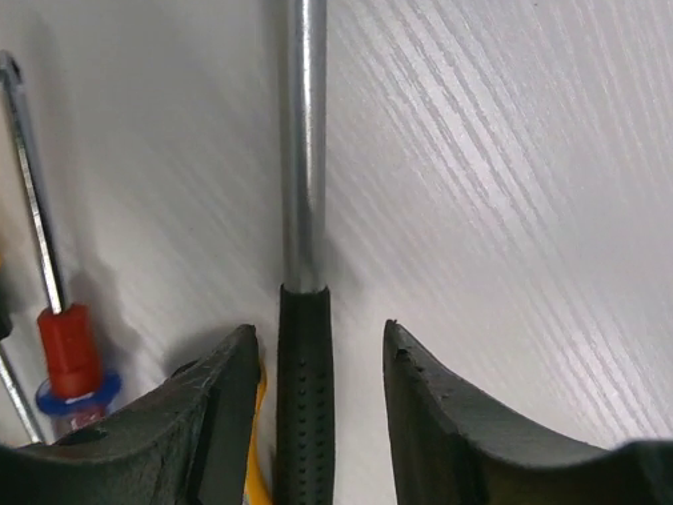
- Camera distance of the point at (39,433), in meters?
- Approx. 0.168 m.
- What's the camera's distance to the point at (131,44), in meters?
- Approx. 0.133 m.
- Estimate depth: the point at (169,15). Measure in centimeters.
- Approx. 13.1 cm.
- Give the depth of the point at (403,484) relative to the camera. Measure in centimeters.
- Approx. 10.5 cm.
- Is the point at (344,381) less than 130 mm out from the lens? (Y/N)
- N.
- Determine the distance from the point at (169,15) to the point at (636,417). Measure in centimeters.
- Approx. 21.0 cm.
